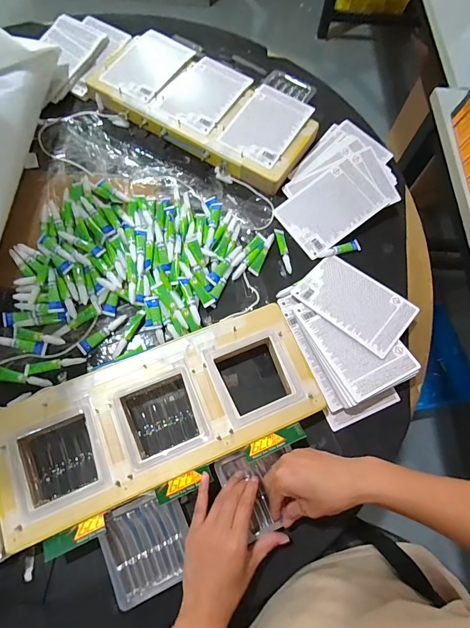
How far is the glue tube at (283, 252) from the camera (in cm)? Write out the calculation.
Edges: (278, 229), (289, 275)
Actual span ≈ 8.1 cm
Span in pixels = √((289 − 278)² + (275 − 229)²) = 47 px
Focal length ≈ 350 px
Distance from the camera = focal length × actual span ÷ span in pixels = 350 × 8.1 ÷ 47 = 60.3 cm
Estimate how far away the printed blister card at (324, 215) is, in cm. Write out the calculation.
Edges: (291, 236), (368, 179)
Actual span ≈ 16.8 cm
Span in pixels = √((368 − 291)² + (236 − 179)²) = 96 px
Distance from the camera = focal length × actual span ÷ span in pixels = 350 × 16.8 ÷ 96 = 61.2 cm
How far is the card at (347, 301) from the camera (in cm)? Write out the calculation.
Edges: (310, 271), (401, 336)
Actual span ≈ 17.7 cm
Span in pixels = √((401 − 310)² + (336 − 271)²) = 112 px
Distance from the camera = focal length × actual span ÷ span in pixels = 350 × 17.7 ÷ 112 = 55.3 cm
